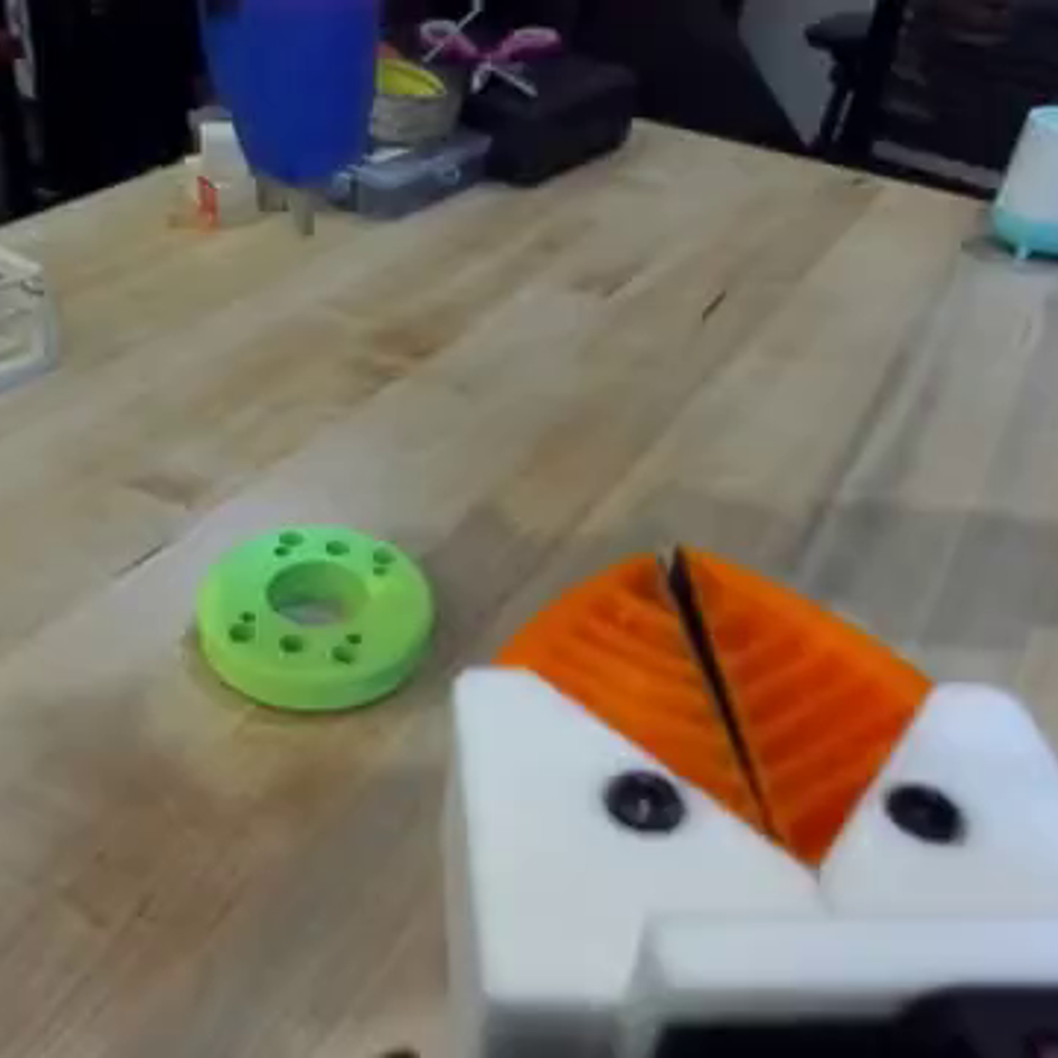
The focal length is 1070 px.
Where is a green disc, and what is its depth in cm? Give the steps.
Pixel: (312, 592)
Endpoints: (198, 618), (430, 618)
Span in the image = 430 - 198 = 232 px
Actual span ≈ 8.4 cm
Depth = focal length · actual span / span in the image = 1070 · 8.4 / 232 = 38.7 cm
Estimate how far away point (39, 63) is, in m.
2.54
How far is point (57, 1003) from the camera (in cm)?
29.0
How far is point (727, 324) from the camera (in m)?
0.65
